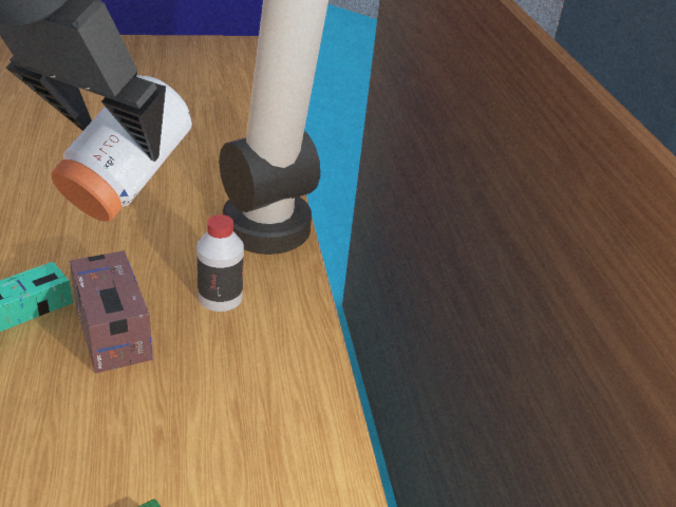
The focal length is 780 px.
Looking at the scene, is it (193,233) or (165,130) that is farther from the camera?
(193,233)

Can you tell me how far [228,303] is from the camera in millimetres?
941

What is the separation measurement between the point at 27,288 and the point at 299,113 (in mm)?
382

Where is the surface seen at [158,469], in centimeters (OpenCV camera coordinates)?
(-17.4, 21.0, 75.0)

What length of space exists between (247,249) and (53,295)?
261 millimetres

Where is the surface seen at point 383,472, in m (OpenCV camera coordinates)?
(0.102, 0.491, 1.752)

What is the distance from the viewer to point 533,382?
3.293ft

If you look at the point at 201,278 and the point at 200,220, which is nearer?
the point at 201,278

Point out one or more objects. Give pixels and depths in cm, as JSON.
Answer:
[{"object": "jar", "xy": [115, 160], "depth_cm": 56.9}, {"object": "bottle", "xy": [220, 265], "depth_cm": 90.2}]

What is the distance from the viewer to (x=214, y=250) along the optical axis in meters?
0.897

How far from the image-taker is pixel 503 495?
43.79 inches

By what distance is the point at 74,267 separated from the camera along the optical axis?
2.876 ft

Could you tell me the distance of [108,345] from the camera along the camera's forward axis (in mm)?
827

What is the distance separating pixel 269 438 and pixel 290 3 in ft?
1.508

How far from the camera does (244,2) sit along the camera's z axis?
162.5 centimetres

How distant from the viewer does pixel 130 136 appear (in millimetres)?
577

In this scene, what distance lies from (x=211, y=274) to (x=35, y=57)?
1.380 feet
